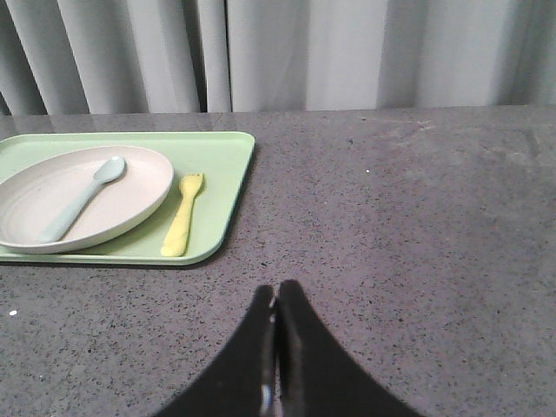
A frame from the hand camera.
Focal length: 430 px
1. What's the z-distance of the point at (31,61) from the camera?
The point at (31,61) is at a depth of 27.5 inches.
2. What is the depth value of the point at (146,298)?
The z-distance from the camera to the point at (146,298) is 14.2 inches.
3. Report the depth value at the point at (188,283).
The distance from the camera to the point at (188,283) is 14.7 inches.
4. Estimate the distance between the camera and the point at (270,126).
The point at (270,126) lies at roughly 24.8 inches from the camera.
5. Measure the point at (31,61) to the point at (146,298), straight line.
Straight-line distance, the point at (31,61) to the point at (146,298): 21.2 inches.
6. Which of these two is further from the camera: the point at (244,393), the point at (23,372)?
Seen from the camera, of the point at (244,393) and the point at (23,372) the further one is the point at (23,372).
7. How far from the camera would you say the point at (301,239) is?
The camera is separated from the point at (301,239) by 16.2 inches.
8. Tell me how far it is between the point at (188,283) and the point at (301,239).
From the point at (188,283) to the point at (301,239) it is 4.5 inches.
